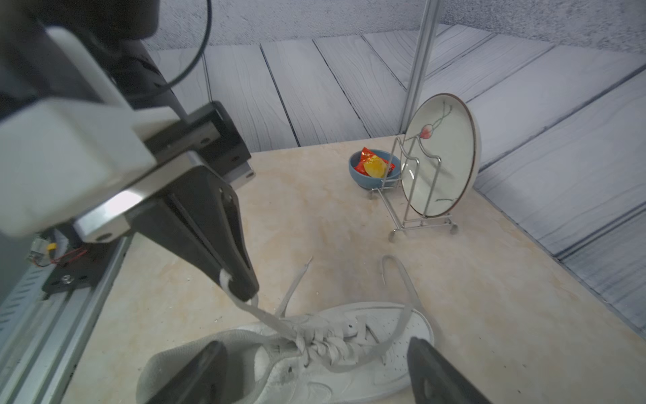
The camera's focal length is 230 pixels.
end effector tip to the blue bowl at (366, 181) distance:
40.5 cm
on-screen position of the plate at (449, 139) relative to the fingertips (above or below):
Above
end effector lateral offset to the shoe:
Right by 0.8 cm
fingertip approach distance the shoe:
6.2 cm
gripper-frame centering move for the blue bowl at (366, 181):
Right by 9.7 cm, down by 6.4 cm
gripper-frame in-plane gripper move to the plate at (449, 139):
Right by 18.6 cm, up by 3.4 cm
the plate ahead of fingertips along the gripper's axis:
27.5 cm
